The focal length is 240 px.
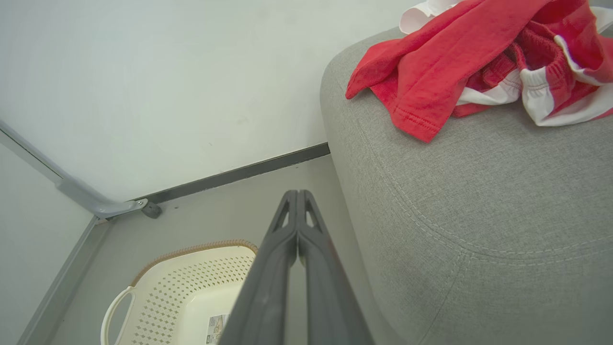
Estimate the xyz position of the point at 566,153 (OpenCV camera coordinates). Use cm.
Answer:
(22.0, -3.1, 18.8)

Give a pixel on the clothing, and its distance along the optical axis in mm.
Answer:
(431, 62), 233 mm

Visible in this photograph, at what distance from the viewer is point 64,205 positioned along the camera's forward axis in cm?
76.3

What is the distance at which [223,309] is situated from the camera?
564 mm

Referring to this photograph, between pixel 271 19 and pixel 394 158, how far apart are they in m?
0.48

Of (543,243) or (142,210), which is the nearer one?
(543,243)

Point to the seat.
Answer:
(479, 201)

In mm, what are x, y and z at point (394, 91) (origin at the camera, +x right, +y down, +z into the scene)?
(112, -126, 301)

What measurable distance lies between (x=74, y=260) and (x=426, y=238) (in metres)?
1.03

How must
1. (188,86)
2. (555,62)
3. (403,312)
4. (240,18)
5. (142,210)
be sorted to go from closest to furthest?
(555,62), (403,312), (240,18), (188,86), (142,210)

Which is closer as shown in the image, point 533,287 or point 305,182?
point 533,287

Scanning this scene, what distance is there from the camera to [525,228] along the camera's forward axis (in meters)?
0.17

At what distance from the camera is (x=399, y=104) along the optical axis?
0.26 m

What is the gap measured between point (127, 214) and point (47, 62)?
57.6 cm

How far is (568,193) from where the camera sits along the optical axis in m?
0.17

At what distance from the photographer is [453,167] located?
0.732 feet

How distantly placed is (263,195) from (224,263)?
305 millimetres

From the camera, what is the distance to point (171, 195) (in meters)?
0.91

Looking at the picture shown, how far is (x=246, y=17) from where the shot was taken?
20.70 inches
